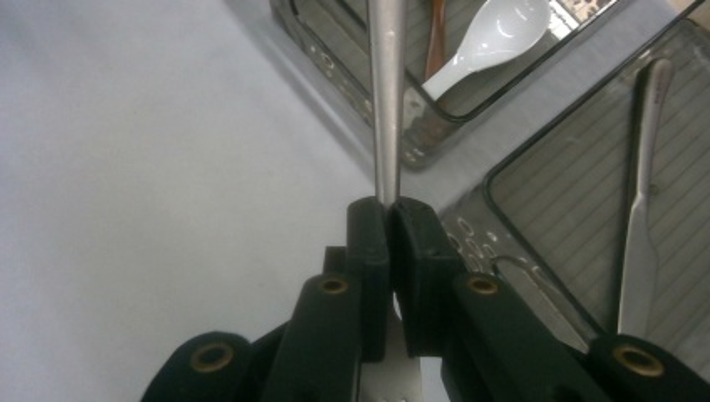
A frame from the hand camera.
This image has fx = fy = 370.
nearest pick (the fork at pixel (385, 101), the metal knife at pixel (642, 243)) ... the fork
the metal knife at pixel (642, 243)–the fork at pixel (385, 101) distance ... 228 mm
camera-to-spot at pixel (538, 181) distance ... 231 mm
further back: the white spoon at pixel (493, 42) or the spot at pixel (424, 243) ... the white spoon at pixel (493, 42)
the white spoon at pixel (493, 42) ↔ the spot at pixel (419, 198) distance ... 112 mm
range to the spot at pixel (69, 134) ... 218 mm
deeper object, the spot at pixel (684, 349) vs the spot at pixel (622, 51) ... the spot at pixel (622, 51)
